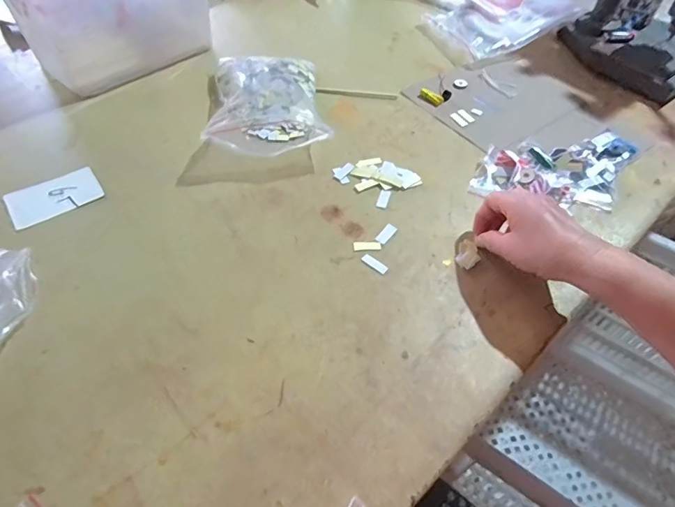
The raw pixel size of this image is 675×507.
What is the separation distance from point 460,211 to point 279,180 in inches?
8.39

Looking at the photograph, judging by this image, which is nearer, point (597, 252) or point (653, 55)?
point (597, 252)

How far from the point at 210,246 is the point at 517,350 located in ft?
1.031

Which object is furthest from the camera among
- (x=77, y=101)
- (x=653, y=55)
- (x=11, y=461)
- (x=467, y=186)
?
(x=653, y=55)

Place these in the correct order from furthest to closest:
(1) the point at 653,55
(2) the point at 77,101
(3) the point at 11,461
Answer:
(1) the point at 653,55
(2) the point at 77,101
(3) the point at 11,461

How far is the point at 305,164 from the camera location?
53.8cm

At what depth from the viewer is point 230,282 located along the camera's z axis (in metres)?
0.430

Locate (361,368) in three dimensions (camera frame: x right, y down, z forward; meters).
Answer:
(0.021, 0.100, 0.382)

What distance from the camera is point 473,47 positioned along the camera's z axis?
2.273 feet

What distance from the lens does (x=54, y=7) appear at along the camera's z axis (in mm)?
489

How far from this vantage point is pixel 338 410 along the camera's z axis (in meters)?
0.358

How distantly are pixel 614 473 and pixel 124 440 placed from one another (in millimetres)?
754

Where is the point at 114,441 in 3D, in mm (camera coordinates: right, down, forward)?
(-170, 143, 334)

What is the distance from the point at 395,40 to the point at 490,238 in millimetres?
460

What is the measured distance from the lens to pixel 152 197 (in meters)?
0.485

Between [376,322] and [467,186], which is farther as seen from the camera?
[467,186]

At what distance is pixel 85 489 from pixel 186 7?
1.975 feet

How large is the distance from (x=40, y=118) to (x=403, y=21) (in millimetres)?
590

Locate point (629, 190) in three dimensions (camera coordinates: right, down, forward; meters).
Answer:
(0.358, -0.077, 0.537)

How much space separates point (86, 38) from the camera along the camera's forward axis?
0.542 m

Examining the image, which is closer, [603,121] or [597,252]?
[597,252]

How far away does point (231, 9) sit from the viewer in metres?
0.771

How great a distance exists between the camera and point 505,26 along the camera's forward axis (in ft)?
2.438
